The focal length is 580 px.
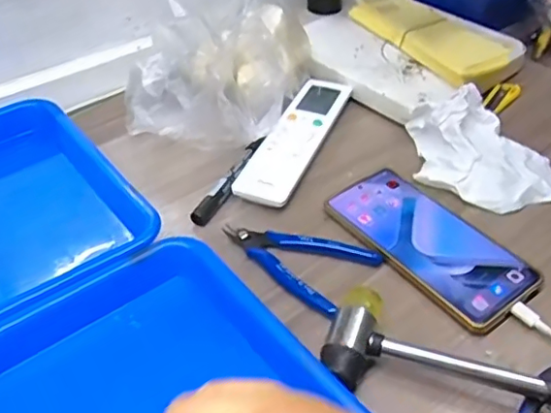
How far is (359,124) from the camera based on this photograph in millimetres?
582

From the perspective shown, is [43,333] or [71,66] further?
[71,66]

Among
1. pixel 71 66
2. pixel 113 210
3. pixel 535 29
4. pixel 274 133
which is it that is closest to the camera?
pixel 113 210

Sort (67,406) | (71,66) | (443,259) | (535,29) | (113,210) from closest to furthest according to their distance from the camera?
(67,406)
(443,259)
(113,210)
(71,66)
(535,29)

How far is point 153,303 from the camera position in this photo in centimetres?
41.2

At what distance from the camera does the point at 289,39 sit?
58.7cm

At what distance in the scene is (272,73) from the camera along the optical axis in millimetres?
499

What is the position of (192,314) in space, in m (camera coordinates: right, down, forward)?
(-0.058, 0.076, 0.404)

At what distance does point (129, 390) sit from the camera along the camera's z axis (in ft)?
1.279

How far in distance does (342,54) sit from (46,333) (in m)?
0.419

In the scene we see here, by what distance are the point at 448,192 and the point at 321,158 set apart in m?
0.118

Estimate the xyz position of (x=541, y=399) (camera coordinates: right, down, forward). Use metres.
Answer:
(0.158, 0.115, 0.343)

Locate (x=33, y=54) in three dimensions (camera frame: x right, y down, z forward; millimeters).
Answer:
(-245, -154, 585)

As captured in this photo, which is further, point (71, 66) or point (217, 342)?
point (71, 66)

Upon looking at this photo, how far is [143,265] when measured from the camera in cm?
41.6

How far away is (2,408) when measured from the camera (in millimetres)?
369

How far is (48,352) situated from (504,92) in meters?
0.497

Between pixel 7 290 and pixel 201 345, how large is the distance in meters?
0.157

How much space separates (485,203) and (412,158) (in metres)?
0.085

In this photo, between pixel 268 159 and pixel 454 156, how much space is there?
165 millimetres

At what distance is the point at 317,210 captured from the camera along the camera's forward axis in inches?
19.28

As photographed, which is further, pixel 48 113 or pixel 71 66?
pixel 71 66

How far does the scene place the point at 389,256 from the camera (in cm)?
43.9
